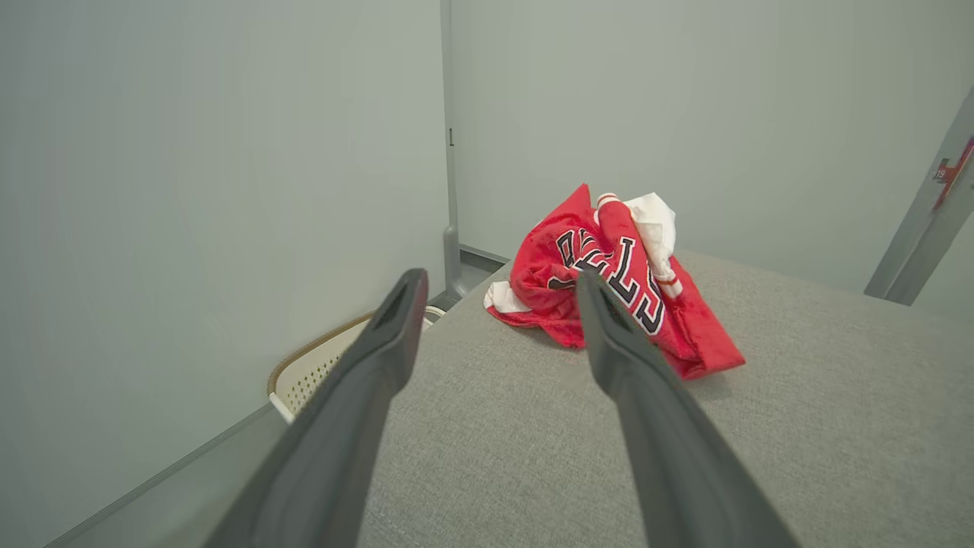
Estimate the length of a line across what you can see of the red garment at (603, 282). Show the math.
Physical span ≈ 21.6 cm
Edges: (523, 242), (736, 349)
Apparent span = √((736 − 523)² + (349 − 242)²) = 238 px
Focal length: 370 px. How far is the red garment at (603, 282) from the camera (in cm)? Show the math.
Depth = focal length × physical span ÷ apparent span = 370 × 21.6 ÷ 238 = 33.6 cm
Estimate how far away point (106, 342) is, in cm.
40.2
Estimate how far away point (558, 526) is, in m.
0.221
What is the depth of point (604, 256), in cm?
31.6
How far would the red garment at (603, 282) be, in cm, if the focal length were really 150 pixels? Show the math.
Depth = focal length × physical span ÷ apparent span = 150 × 21.6 ÷ 238 = 13.6 cm
